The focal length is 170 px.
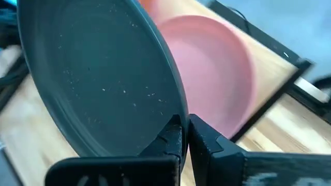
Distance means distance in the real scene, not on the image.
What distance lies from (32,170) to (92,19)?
2.125 ft

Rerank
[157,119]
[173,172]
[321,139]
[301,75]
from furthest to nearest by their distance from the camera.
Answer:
[321,139] → [301,75] → [157,119] → [173,172]

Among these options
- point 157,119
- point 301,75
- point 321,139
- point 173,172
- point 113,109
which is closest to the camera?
point 173,172

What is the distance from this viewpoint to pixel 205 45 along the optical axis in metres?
0.258

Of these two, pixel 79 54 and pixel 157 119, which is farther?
pixel 79 54

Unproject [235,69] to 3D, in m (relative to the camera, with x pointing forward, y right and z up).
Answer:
(0.241, 0.095, 0.035)

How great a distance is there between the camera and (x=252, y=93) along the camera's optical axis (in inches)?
8.93

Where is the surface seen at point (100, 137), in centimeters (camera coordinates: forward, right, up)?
(17.8, -7.3, -4.7)

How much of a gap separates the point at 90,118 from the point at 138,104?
0.076 m

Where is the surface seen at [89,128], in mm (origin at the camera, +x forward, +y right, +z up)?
(184, -88, -38)

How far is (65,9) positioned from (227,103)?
0.216 metres

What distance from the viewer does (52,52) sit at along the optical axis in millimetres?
175

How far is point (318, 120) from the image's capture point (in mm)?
330

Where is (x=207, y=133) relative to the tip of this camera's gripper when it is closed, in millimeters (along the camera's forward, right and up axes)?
(-33, 7, 0)

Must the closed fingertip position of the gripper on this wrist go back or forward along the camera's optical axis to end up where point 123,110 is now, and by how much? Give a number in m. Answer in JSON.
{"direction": "forward", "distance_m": 0.042}

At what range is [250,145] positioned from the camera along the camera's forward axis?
361 mm

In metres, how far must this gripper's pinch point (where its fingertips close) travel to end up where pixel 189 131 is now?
0.020

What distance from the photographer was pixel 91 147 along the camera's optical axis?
18.1 centimetres

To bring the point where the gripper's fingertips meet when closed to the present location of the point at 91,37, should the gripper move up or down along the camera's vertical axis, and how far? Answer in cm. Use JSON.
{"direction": "up", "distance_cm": 6.6}

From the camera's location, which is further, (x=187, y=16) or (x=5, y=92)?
(x=5, y=92)

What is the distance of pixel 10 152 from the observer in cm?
58.4

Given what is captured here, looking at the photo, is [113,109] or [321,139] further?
[321,139]

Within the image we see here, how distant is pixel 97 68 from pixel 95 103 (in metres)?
0.039

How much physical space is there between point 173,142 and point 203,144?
1.2 centimetres

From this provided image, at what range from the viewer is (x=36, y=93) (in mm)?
576

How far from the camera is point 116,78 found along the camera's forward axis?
14.4cm

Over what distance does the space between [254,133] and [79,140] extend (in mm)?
336
